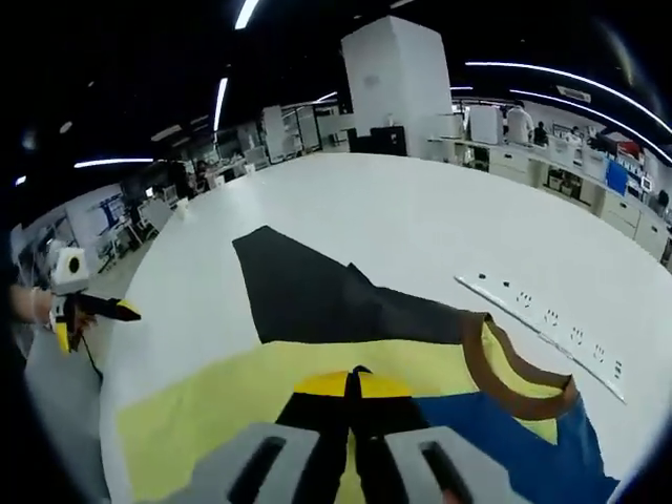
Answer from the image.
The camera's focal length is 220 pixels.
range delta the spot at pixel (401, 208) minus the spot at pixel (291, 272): 134 mm
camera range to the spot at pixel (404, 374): 159 mm
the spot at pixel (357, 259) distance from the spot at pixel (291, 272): 93 mm
